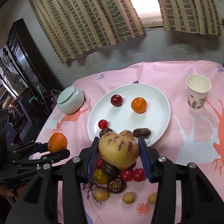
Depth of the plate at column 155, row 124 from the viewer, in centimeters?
27.6cm
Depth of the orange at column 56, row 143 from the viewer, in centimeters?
15.4cm
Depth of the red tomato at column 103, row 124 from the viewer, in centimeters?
31.2cm
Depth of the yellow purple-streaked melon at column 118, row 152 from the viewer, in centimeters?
9.6cm
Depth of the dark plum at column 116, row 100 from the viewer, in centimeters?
35.0cm
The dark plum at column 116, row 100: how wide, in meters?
0.043m
